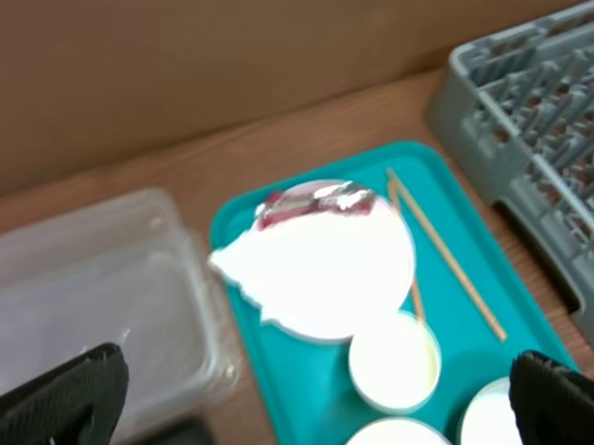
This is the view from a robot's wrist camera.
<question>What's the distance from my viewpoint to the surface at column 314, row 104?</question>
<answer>It's 56.6 cm away.</answer>
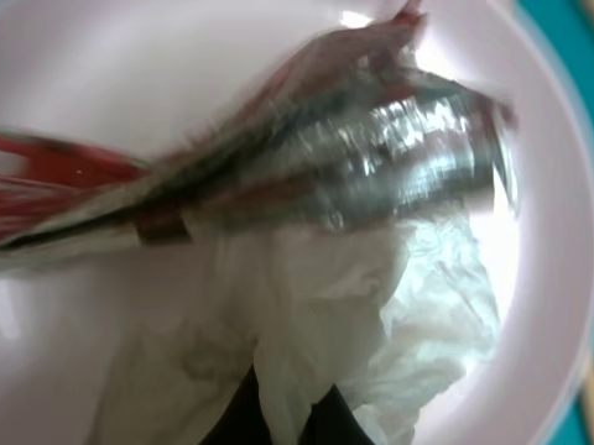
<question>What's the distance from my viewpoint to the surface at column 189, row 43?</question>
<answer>It's 10.8 cm away.</answer>
